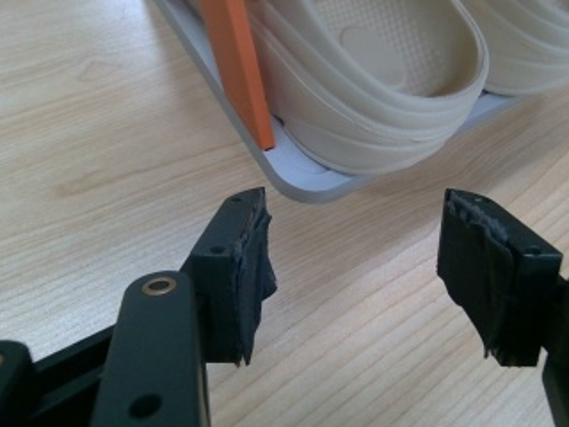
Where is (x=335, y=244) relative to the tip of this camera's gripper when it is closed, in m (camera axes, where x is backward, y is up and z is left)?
(-0.067, -0.012, -0.004)

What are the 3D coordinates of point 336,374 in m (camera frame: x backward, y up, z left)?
(-0.154, -0.065, -0.021)

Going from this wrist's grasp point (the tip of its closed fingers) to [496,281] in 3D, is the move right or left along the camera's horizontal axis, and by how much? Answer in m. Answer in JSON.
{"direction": "right", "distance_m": 0.024}

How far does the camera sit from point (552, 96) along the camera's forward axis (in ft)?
0.788

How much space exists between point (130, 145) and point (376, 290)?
0.430 ft

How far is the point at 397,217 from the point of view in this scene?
187 millimetres

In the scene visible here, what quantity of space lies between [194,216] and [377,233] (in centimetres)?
8.5

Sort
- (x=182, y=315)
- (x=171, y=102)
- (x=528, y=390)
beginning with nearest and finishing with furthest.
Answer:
(x=182, y=315) < (x=528, y=390) < (x=171, y=102)

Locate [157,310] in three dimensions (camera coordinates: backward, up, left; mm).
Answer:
(-66, -16, 21)

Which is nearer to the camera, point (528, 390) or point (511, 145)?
point (528, 390)

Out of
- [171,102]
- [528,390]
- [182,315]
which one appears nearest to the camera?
[182,315]

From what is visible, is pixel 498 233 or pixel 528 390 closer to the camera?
pixel 498 233

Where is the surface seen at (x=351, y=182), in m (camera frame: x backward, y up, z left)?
(-0.181, 0.015, -0.032)

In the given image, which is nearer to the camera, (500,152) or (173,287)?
(173,287)

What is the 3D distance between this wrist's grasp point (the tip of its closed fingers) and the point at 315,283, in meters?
0.065

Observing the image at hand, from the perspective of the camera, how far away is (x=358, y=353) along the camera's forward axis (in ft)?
0.518

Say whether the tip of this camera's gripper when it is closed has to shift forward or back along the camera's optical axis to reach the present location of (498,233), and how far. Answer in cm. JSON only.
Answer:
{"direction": "back", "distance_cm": 3.3}

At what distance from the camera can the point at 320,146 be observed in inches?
6.63

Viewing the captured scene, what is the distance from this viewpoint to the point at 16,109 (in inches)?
7.30

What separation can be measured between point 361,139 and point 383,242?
2.12 inches

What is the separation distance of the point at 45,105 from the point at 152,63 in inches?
2.13

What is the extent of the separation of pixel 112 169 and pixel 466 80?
0.157 meters

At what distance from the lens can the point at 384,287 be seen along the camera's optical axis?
0.563 feet

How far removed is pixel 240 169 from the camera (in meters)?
0.187

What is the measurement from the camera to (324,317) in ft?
0.534

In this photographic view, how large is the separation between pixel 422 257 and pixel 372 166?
5.2 cm

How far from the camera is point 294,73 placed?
0.156 m
